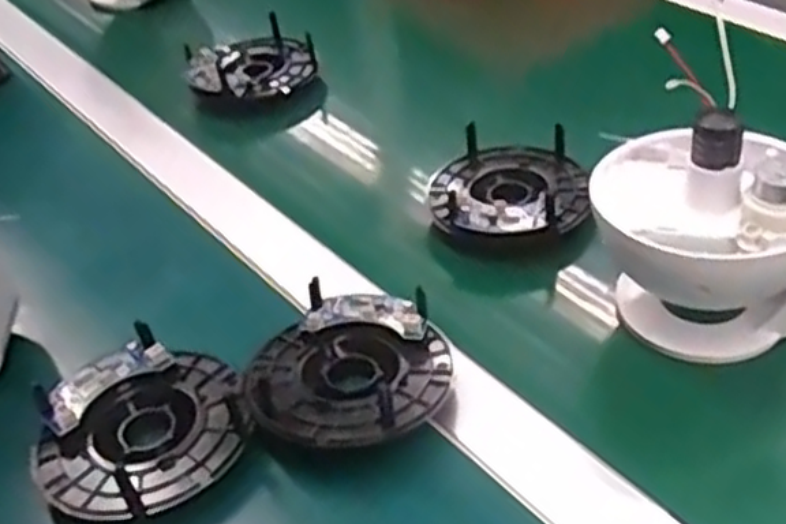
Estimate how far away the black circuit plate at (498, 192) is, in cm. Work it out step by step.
Edge pixels: (427, 184), (588, 184)
Real size: about 9.9 cm
Apparent size = 588 - 427 = 161 px
Focal length: about 930 px
Distance from the camera = focal length * real size / apparent size = 930 * 9.9 / 161 = 57.2 cm
